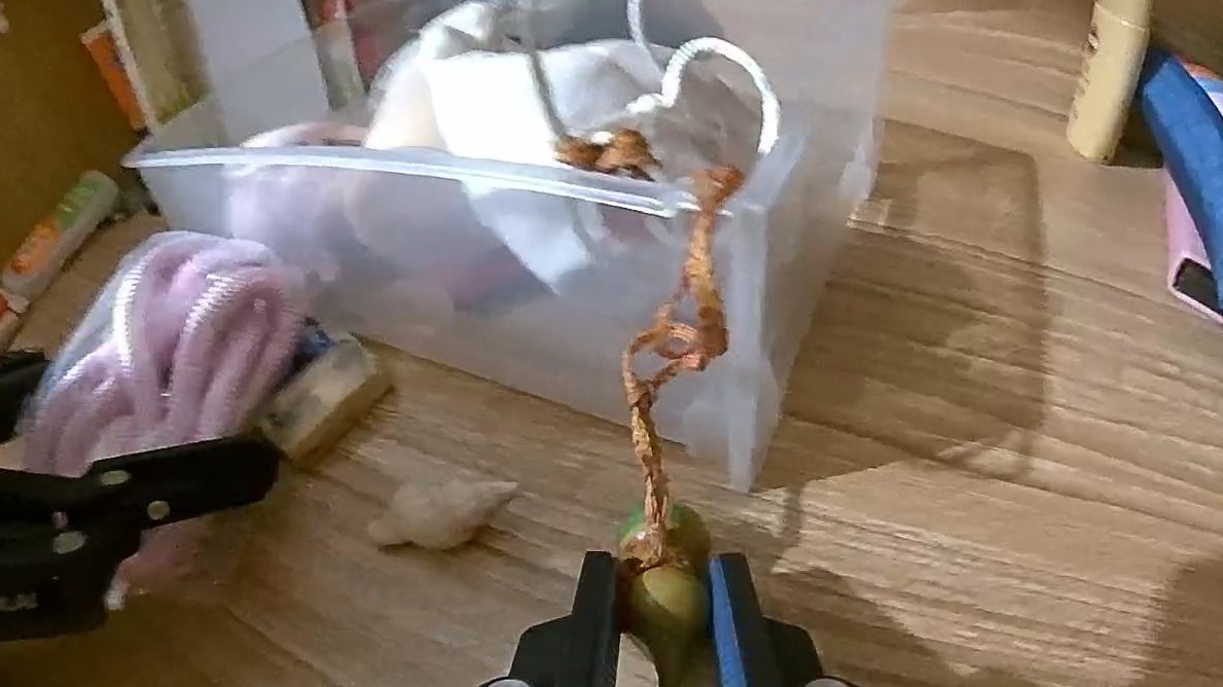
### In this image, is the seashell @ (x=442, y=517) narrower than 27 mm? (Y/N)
Y

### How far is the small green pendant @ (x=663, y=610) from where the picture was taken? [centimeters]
10.5

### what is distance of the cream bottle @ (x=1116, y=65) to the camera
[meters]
0.198

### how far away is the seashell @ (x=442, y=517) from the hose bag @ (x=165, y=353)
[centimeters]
10.5

